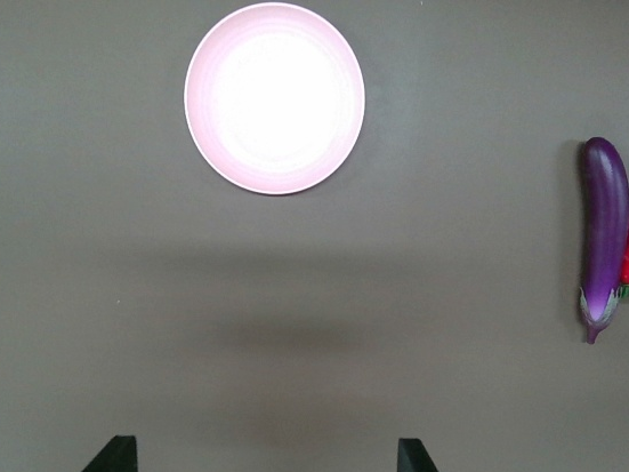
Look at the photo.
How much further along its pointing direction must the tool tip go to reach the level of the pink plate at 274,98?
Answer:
Estimated 352 mm.
